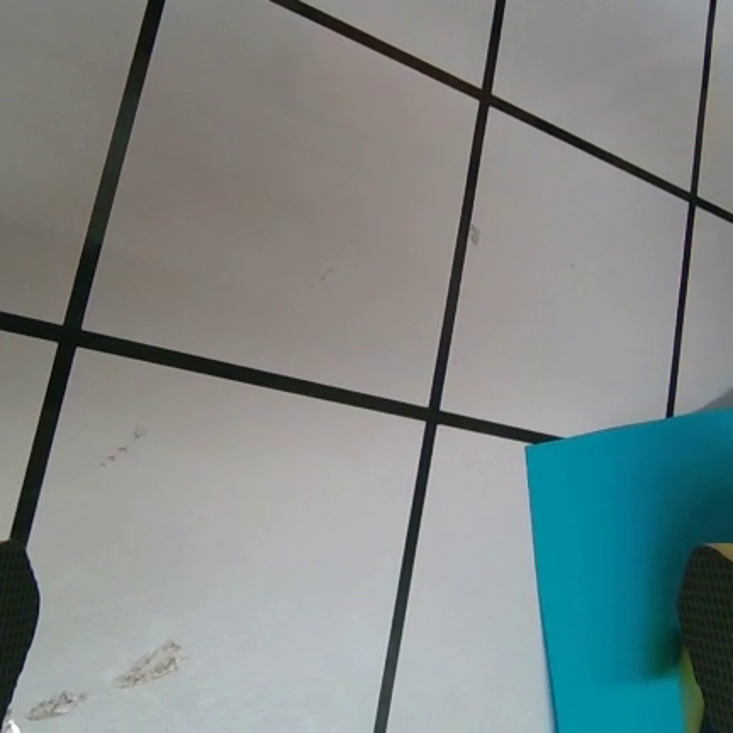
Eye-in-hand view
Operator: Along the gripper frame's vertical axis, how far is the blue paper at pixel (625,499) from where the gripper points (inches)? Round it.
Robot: 3 inches down
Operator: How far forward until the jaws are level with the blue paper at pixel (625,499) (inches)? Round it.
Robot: Roughly 4 inches
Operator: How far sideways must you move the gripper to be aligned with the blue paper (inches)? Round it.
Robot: 4 inches right
